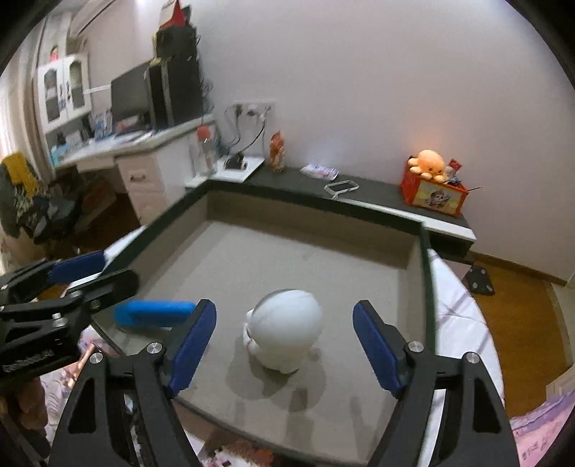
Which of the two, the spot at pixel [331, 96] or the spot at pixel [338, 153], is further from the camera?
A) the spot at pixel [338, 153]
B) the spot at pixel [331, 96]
A

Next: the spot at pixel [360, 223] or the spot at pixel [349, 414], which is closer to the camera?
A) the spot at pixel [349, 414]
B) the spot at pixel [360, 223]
A

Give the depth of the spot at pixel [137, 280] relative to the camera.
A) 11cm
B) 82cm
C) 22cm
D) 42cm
A

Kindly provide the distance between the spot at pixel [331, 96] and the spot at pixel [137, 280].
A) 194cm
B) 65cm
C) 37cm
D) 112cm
D

